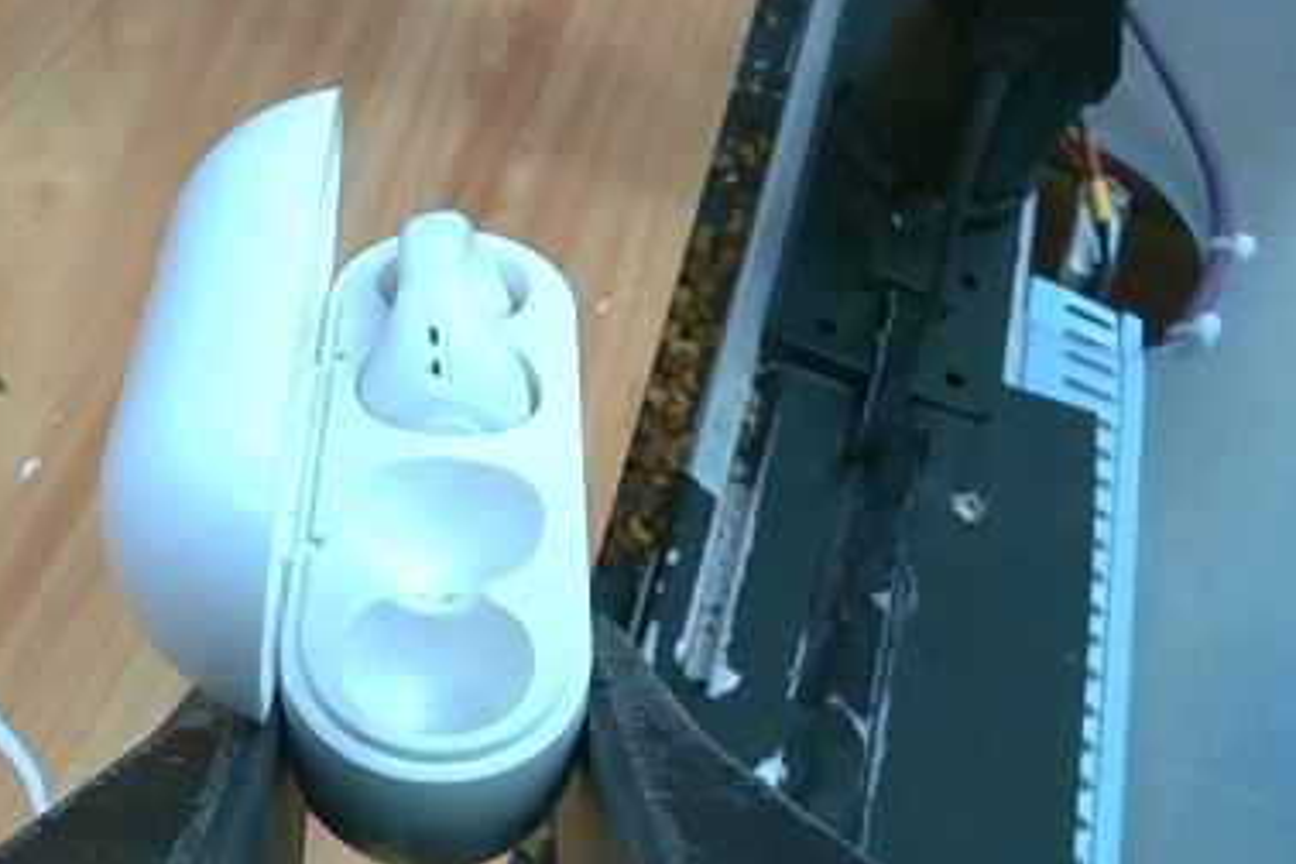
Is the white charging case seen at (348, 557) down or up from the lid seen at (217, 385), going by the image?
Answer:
Down.
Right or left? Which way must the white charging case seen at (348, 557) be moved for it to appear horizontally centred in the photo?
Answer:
Right.
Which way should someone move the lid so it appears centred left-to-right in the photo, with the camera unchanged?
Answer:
Right.
